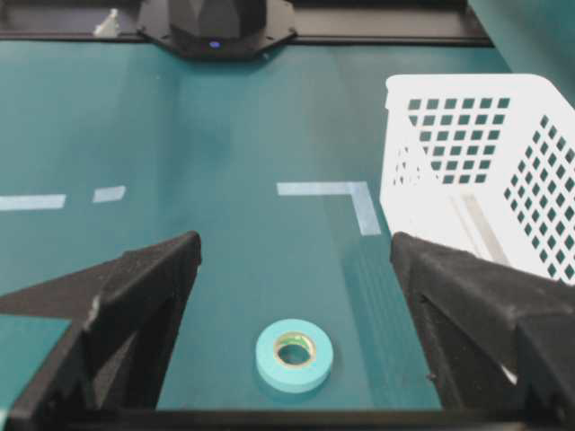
Tell me how far it is between the spot at pixel (71, 412) and the spot at pixel (517, 145). Measure in m. Round it. 0.50 m.
What's farther from the viewpoint: the spot at pixel (517, 145) or the spot at pixel (71, 412)? The spot at pixel (517, 145).
How far away from the viewer does the spot at pixel (513, 57) sit, in m? Round it. 0.73 m.
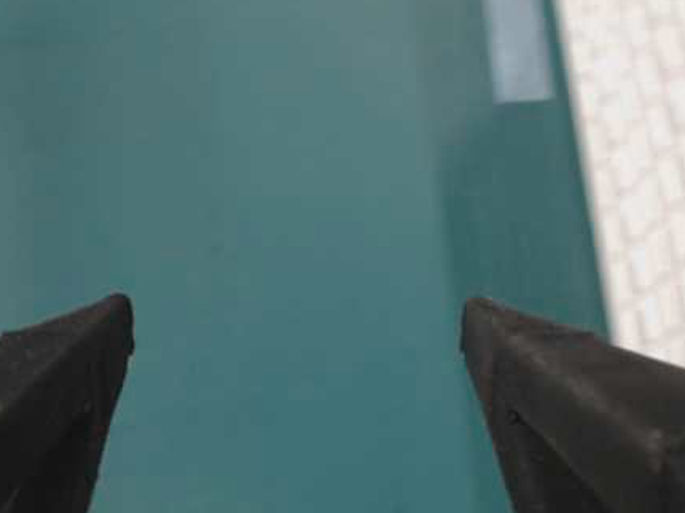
Tell me how far it is between the spot at pixel (0, 346) and the spot at pixel (384, 270). Measure in m. Round it. 0.22 m.
How far away from the viewer does the spot at pixel (125, 40) sit, in m? Round it. 0.34 m.
